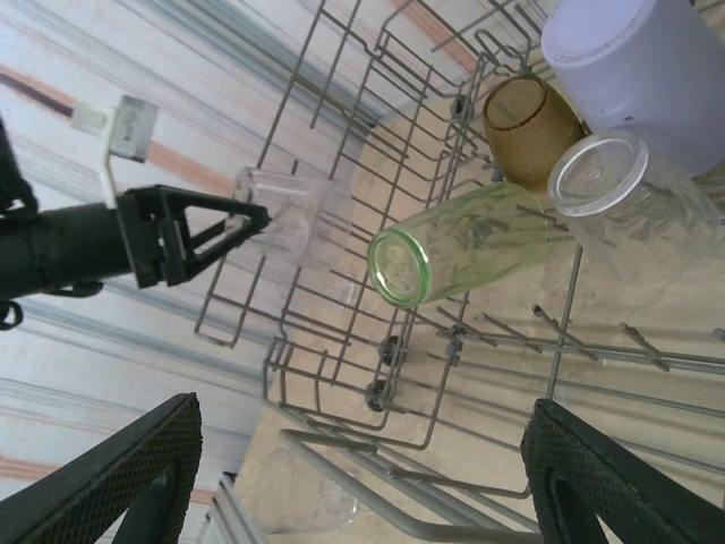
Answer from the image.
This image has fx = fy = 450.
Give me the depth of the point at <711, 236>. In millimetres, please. 276 mm
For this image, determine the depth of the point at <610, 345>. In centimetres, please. 32.2 cm
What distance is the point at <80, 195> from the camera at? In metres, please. 0.690 m
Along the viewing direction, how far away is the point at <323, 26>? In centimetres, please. 71.7 cm
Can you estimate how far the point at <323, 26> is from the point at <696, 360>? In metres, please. 0.683 m
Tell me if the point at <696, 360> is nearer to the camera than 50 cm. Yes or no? yes
